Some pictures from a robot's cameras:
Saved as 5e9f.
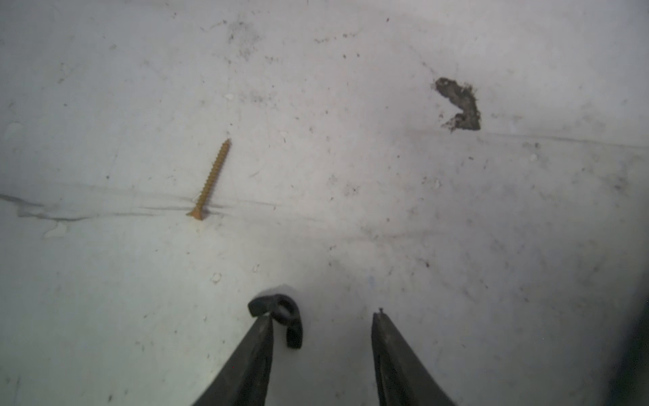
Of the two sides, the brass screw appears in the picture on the left.
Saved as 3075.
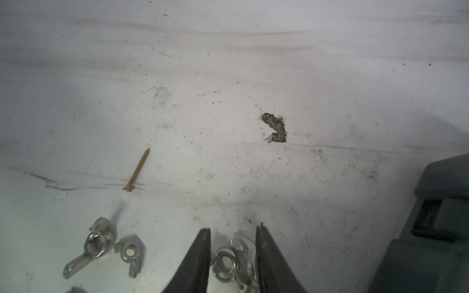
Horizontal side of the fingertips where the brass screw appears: left
